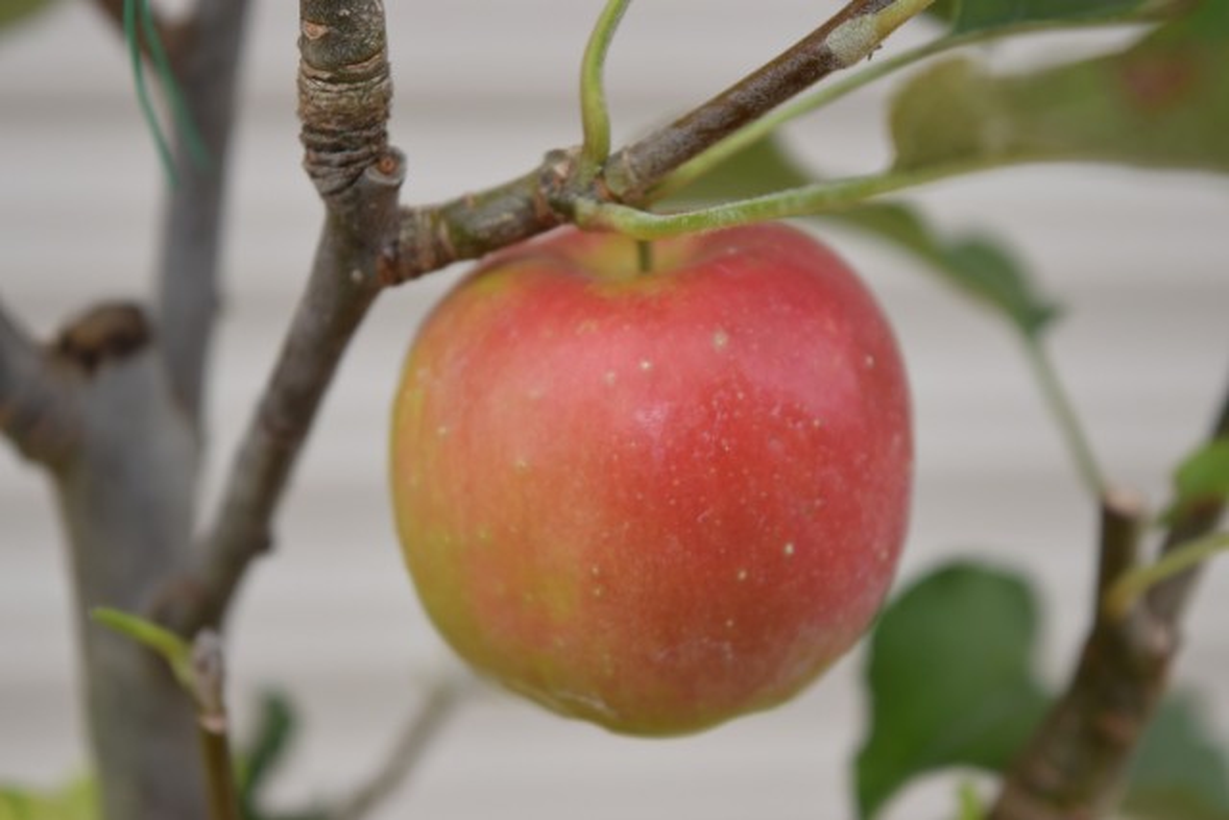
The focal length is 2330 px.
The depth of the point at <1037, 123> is 37.1 centimeters.
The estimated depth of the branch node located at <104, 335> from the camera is 38.2 centimeters.
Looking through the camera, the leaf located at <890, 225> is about 41.9 centimeters away.
